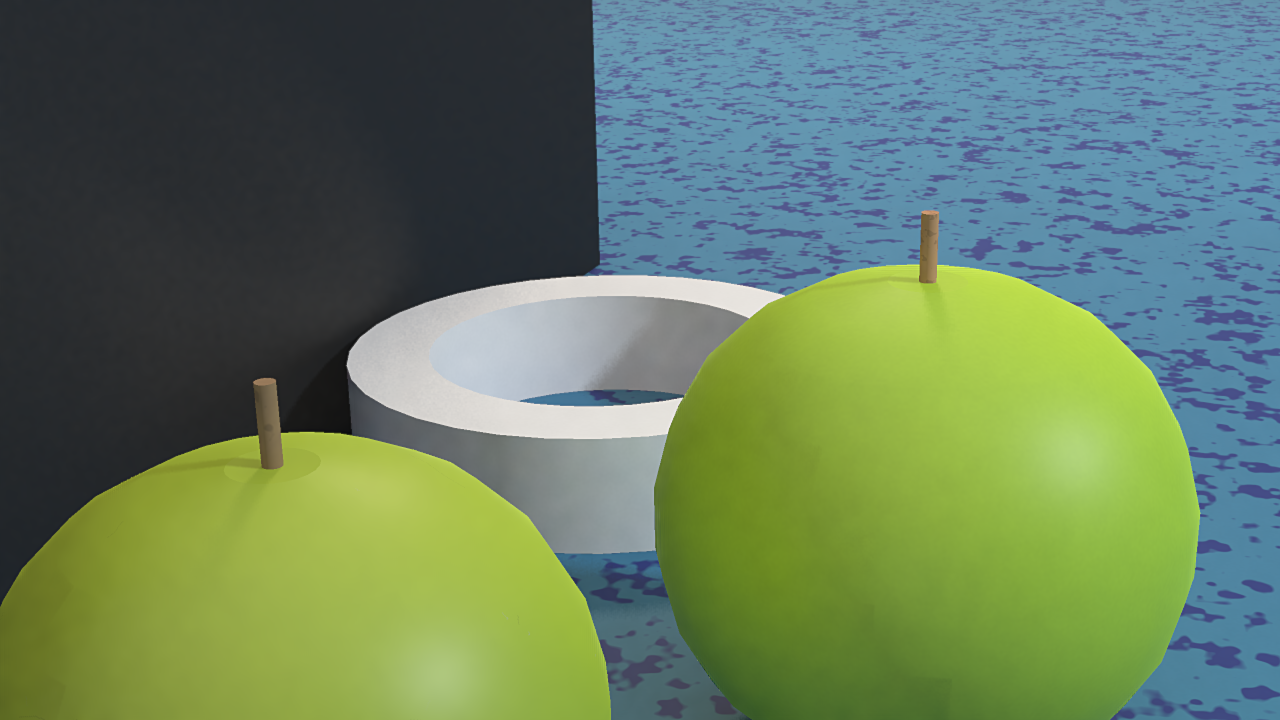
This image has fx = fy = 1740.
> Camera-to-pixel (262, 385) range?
0.195m
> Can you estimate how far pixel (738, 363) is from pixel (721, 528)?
0.025m
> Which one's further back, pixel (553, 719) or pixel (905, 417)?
pixel (905, 417)
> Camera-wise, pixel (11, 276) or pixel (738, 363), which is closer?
pixel (738, 363)
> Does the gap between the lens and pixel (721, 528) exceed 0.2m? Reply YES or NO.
YES
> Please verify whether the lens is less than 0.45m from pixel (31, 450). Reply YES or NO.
YES
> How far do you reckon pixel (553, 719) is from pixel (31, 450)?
0.145m
